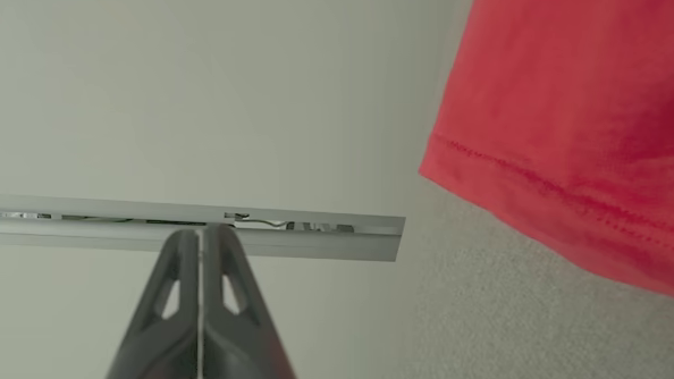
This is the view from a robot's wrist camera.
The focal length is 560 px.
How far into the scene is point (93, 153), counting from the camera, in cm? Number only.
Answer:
68.9
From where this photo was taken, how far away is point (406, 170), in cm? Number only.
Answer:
78.7
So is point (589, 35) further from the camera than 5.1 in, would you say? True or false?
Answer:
True
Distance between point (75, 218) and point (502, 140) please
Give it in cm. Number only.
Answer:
67.2
